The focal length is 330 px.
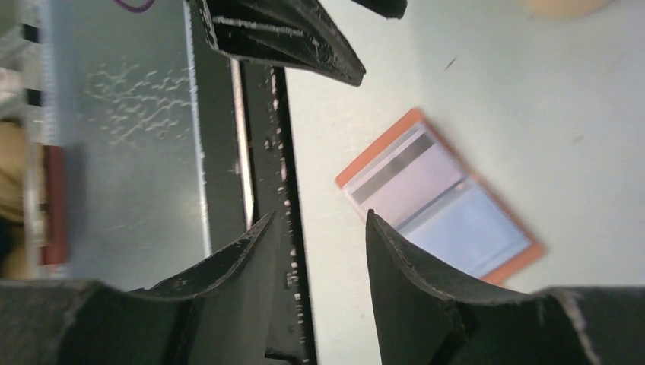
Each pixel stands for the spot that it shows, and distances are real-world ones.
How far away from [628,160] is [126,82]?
23.13 inches

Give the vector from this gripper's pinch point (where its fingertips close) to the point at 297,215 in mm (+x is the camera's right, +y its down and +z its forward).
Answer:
(-29, 19, 205)

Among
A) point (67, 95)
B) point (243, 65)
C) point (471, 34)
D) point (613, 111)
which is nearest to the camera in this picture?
point (613, 111)

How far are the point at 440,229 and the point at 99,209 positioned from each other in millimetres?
506

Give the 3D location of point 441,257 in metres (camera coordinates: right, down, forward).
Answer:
(0.100, 0.064, 0.280)

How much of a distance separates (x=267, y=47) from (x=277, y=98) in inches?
7.63

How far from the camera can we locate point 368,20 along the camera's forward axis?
1.057 ft

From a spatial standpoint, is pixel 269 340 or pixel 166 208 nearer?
pixel 269 340

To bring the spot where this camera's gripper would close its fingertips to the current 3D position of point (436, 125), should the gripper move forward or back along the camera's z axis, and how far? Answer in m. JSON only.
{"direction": "forward", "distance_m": 0.142}

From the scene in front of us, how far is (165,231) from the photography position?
439 millimetres

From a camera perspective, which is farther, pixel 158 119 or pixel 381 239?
pixel 158 119

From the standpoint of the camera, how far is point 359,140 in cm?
32.4

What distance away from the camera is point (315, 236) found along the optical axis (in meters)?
0.343

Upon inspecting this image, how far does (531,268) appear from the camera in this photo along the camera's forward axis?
0.257m

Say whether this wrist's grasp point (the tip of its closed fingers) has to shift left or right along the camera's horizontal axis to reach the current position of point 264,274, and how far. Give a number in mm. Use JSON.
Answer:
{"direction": "left", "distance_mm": 20}

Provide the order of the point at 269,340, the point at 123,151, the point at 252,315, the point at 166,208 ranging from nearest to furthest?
the point at 252,315, the point at 269,340, the point at 166,208, the point at 123,151

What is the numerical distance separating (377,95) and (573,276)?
219 millimetres

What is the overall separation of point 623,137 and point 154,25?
0.544 metres

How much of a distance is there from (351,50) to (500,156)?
0.570 ft

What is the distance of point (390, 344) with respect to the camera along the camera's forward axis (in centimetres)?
10.1

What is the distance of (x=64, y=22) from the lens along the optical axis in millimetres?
567

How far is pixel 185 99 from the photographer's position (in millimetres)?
426

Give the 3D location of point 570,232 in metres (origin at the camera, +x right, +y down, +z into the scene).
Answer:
(0.186, 0.038, 0.246)

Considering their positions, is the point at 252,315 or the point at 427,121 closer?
the point at 252,315

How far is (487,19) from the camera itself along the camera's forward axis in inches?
10.82

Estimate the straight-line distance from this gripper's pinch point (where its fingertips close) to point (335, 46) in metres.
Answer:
0.083

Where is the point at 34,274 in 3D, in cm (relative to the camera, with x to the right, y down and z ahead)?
(-49.7, 15.8, 55.4)
